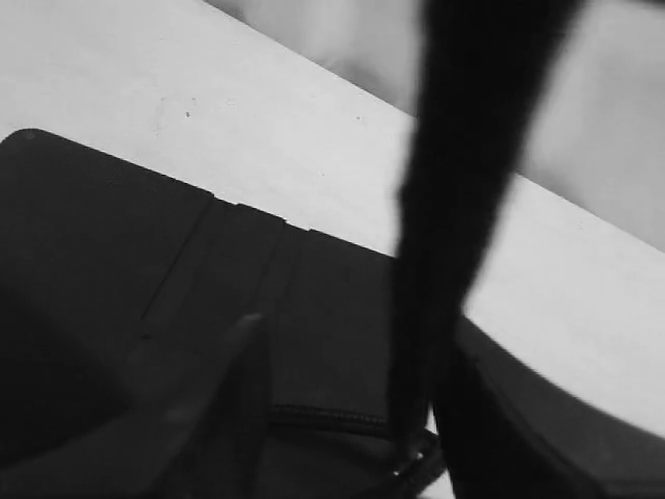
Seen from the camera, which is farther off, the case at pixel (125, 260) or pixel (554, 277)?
Pixel (554, 277)

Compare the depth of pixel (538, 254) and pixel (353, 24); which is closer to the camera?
Pixel (538, 254)

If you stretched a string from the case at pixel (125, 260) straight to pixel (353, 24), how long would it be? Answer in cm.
32.6 cm

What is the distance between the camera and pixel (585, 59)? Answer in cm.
38.8 cm

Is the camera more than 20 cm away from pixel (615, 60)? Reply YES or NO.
YES

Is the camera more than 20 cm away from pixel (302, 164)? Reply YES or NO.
YES

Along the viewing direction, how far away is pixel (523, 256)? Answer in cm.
38.8 cm

